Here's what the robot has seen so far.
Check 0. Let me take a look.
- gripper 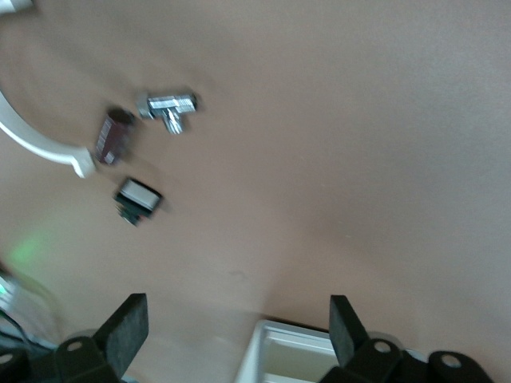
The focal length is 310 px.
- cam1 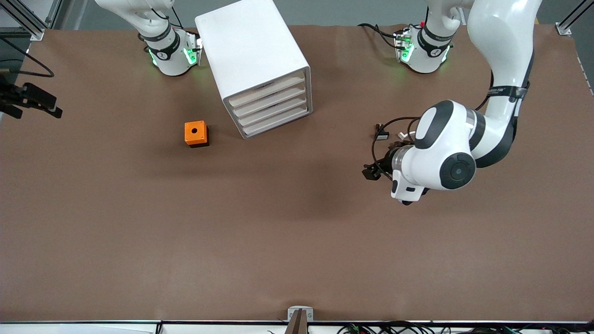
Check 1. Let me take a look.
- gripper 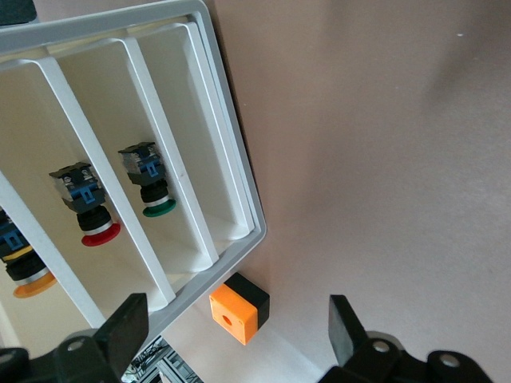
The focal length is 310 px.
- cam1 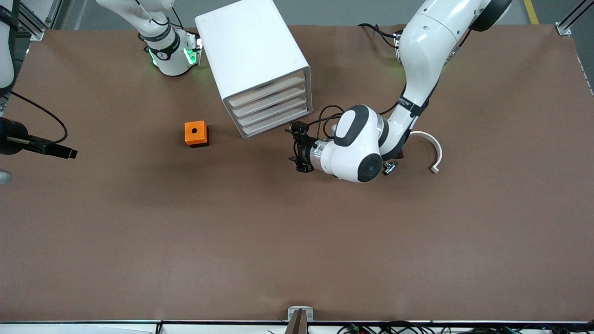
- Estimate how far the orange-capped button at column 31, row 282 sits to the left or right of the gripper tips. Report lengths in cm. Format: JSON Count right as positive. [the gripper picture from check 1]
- {"right_cm": -18.1}
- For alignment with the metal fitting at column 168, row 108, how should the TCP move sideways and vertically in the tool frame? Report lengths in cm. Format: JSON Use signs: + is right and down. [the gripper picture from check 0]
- {"right_cm": -7.9, "down_cm": -13.5}
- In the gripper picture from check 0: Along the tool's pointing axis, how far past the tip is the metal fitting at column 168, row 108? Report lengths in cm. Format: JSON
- {"answer_cm": 15.4}
